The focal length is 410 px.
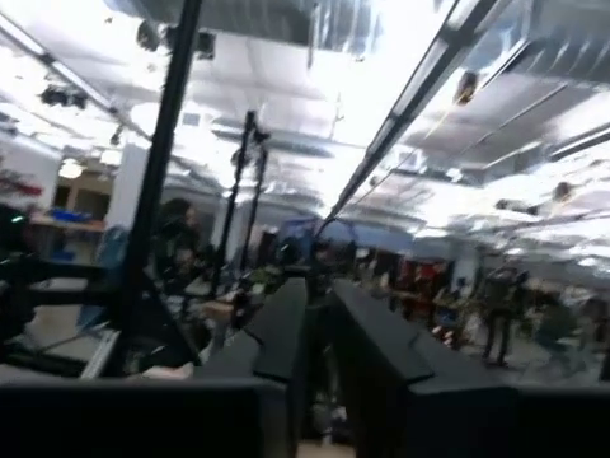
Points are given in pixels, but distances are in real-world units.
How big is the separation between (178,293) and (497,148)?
3.671 meters

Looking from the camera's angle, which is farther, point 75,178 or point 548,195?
point 548,195

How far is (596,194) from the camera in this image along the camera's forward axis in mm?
4794

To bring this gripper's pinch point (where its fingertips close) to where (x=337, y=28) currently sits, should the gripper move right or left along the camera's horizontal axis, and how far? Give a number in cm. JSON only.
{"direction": "right", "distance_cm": 19.9}

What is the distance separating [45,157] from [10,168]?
387 mm

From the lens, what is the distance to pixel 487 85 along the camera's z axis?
130.63 inches

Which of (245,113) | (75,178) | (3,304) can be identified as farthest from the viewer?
(75,178)

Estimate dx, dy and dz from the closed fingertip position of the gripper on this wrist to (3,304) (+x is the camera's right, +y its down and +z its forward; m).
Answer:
(-0.599, 0.131, 0.663)

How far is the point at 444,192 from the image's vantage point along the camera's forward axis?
17.560ft

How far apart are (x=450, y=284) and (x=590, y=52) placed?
330.4 cm

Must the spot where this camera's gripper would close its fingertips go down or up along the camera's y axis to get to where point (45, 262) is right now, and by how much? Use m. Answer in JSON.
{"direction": "down", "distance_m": 0.053}

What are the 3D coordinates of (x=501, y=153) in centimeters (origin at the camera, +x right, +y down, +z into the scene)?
(209.4, -81.0, 449.6)

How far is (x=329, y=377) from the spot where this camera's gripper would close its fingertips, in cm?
68.4

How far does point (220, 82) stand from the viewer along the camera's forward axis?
384.5cm

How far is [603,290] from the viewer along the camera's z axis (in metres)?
5.001

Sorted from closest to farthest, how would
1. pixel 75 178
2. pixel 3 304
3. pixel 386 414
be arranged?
pixel 386 414
pixel 3 304
pixel 75 178

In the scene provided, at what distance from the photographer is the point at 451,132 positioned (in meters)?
4.182

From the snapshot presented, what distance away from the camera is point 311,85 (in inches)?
141.43

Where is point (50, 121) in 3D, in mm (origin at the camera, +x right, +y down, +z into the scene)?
(-2958, -1247, 4579)

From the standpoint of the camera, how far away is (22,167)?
445.5cm

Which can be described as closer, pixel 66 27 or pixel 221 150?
pixel 66 27

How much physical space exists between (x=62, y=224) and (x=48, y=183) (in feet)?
2.733

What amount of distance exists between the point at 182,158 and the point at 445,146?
294.8cm

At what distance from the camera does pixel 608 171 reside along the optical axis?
4268 mm

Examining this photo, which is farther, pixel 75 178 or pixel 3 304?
pixel 75 178

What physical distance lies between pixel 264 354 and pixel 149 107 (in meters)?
5.326

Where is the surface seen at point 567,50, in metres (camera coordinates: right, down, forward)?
(1.517, -1.035, 2.444)
